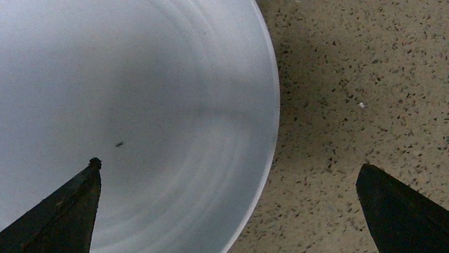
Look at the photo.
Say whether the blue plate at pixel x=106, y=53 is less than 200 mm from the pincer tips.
Yes
